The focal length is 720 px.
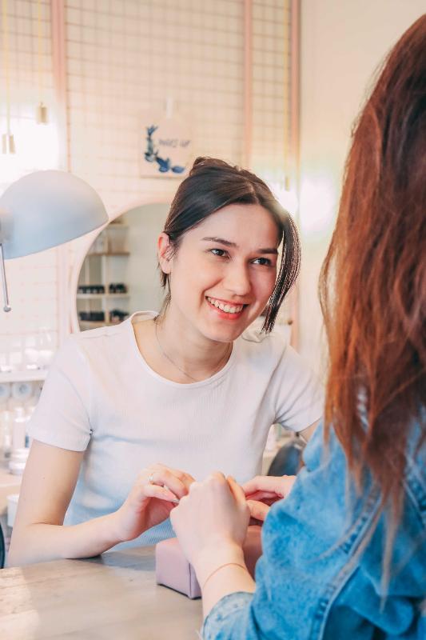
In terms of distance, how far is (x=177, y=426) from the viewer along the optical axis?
1455 millimetres

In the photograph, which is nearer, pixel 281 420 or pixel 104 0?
pixel 281 420

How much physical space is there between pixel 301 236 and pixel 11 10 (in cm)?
155

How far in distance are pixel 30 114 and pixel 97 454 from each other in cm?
181

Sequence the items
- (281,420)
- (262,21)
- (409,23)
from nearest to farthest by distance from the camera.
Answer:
1. (281,420)
2. (409,23)
3. (262,21)

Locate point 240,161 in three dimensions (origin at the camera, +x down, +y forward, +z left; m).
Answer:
(-0.71, 3.23, -0.12)

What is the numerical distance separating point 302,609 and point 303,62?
3.08 metres

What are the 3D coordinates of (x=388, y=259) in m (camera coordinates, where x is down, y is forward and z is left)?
(-0.05, 0.56, -0.14)

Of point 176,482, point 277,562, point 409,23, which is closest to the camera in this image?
point 277,562

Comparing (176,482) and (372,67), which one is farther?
(372,67)

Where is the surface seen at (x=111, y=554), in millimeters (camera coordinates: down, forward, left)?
(375, 1154, 163)

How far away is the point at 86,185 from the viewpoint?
1431 millimetres

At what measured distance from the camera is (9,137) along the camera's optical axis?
273 cm

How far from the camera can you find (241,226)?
1.44 m

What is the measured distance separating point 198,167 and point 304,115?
1961 millimetres

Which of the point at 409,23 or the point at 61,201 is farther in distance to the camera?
the point at 409,23

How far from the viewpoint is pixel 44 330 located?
9.53 ft

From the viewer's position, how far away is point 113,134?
297 cm

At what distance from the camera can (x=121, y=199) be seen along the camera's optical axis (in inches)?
119

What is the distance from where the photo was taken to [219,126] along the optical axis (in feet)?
10.4

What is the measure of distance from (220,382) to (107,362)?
243mm

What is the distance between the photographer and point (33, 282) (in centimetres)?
287

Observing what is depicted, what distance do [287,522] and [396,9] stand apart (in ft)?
8.28
